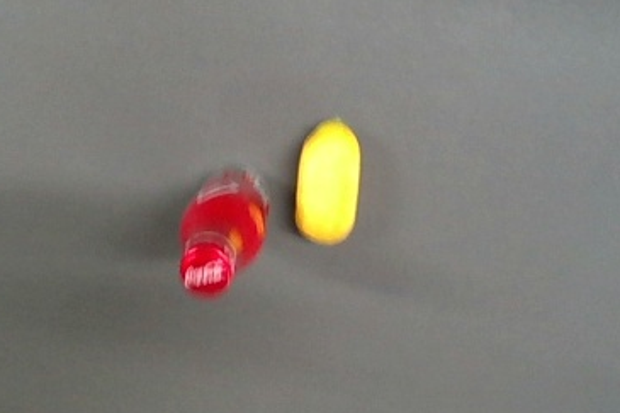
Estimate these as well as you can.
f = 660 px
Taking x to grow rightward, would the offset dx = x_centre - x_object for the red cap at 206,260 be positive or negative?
positive

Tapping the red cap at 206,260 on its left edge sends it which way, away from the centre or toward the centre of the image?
toward the centre

